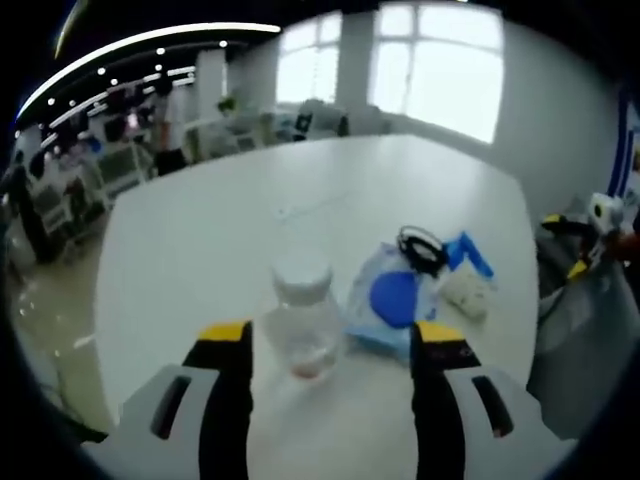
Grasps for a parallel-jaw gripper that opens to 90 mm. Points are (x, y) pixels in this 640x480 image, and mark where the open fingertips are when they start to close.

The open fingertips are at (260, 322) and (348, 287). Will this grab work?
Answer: Yes

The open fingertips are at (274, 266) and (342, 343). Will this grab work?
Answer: Yes

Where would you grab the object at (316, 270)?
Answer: [[252, 309], [358, 301]]

